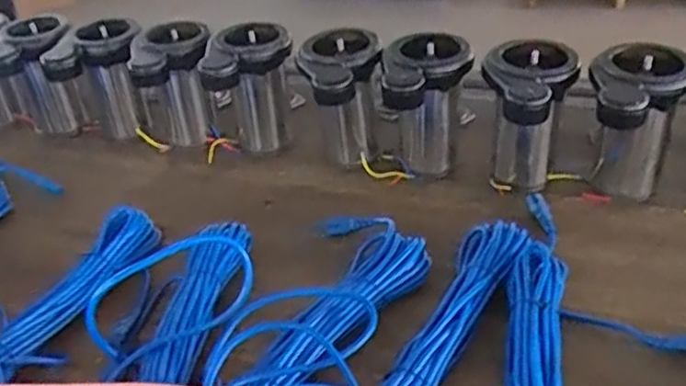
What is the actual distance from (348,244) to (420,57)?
27.9 cm

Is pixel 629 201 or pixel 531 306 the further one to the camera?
pixel 629 201

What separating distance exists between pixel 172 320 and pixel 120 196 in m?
0.331

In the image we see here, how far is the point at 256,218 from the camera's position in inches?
40.02

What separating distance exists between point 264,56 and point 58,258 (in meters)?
0.463

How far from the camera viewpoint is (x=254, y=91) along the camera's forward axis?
1.055m

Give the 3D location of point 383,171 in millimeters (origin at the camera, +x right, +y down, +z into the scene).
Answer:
(62, -33, 1054)

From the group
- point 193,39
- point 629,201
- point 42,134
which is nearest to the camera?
point 629,201

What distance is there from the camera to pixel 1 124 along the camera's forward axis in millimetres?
1311

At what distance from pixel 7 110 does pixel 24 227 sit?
0.354 meters

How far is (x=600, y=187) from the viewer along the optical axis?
973 millimetres

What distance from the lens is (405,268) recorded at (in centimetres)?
82.5

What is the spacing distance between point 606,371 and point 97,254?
628 mm

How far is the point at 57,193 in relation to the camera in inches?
43.32

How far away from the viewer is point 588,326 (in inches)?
29.77

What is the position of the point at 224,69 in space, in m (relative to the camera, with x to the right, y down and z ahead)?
(-0.169, -0.177, 0.990)

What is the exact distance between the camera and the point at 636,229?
0.903 meters

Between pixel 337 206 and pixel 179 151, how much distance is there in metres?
0.301

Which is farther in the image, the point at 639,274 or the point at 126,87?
the point at 126,87

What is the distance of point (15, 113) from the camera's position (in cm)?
131.5

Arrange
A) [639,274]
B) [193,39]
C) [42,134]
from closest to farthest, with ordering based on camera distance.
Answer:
[639,274]
[193,39]
[42,134]

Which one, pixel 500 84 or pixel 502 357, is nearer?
pixel 502 357

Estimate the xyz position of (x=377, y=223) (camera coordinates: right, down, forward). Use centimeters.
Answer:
(4.5, 4.0, 89.4)
